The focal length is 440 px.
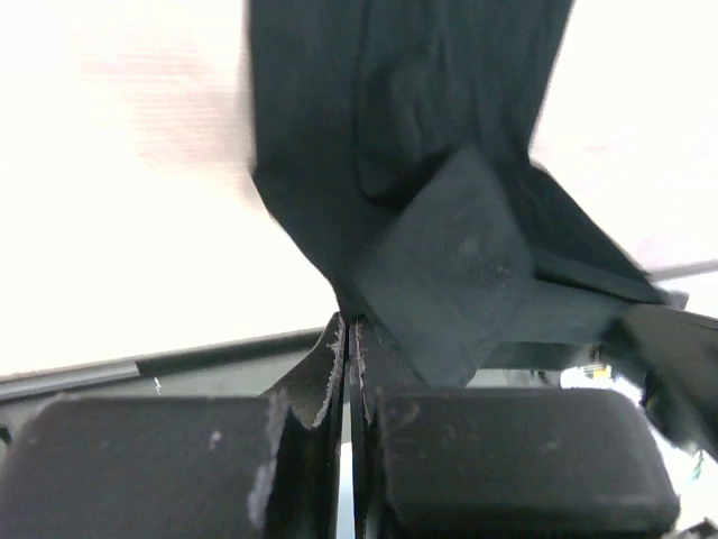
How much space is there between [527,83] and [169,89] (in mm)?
214

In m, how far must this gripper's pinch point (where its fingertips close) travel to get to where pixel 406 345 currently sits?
0.02

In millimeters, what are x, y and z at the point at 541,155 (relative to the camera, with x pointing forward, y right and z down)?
(321, 133, -85)

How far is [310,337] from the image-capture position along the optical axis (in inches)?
12.47

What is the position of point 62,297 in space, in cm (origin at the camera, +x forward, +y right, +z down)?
(24.2, -16.6, 1.4)

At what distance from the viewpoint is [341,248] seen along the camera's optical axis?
215mm

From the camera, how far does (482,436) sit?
33mm

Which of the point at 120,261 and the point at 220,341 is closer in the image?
the point at 120,261

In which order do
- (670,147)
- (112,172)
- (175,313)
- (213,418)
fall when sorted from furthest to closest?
(670,147), (175,313), (112,172), (213,418)

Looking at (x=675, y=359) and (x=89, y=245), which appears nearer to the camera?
(x=675, y=359)

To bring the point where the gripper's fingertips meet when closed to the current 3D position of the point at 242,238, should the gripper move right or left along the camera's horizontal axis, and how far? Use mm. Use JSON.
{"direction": "left", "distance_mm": 67}

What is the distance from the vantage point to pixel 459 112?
0.825 ft

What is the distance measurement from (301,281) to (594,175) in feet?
0.81

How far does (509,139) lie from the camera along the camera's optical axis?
0.29m

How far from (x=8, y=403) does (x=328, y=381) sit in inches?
10.53

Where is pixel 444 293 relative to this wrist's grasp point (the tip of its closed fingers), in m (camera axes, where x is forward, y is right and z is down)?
(0.013, 0.035, -0.010)

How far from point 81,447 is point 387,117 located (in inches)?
8.87

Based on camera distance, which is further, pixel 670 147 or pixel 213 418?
pixel 670 147

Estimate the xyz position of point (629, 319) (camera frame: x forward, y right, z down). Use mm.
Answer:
(212, 131, 23)

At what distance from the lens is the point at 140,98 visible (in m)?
0.21

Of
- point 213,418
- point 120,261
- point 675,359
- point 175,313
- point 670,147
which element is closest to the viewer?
point 213,418

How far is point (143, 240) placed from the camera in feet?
0.81

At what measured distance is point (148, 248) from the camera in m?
0.25

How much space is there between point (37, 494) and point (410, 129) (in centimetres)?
23.2

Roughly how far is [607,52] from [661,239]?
0.673 feet

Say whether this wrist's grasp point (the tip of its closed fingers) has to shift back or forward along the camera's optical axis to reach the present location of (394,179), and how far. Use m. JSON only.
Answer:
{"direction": "forward", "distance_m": 0.086}

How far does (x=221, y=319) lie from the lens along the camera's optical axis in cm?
28.5
